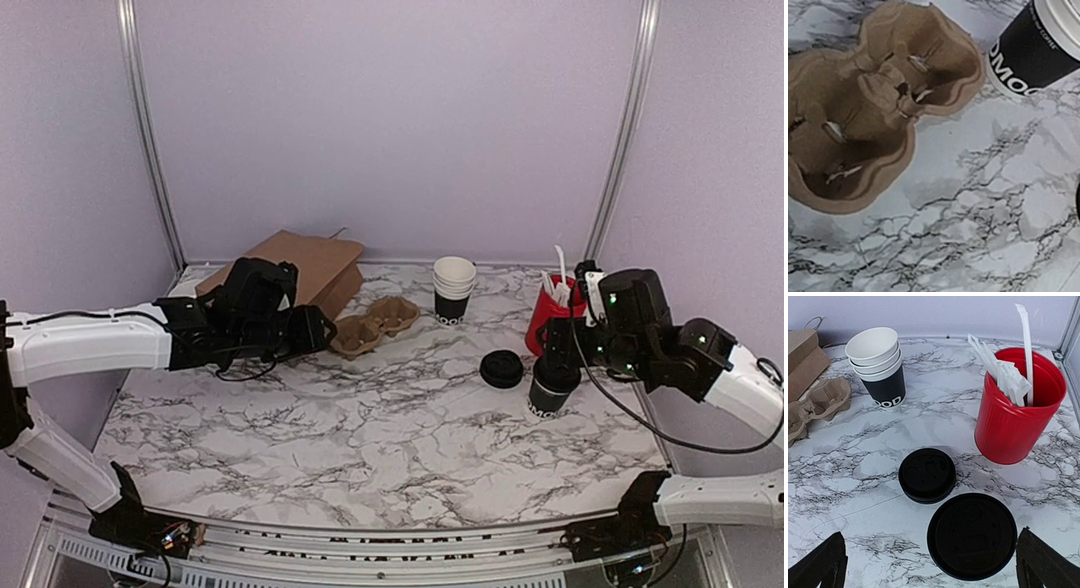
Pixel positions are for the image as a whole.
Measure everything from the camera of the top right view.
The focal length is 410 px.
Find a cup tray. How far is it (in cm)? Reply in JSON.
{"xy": [858, 110], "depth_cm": 28.0}
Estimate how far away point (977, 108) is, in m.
0.379
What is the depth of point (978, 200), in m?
0.341
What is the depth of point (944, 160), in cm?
33.8
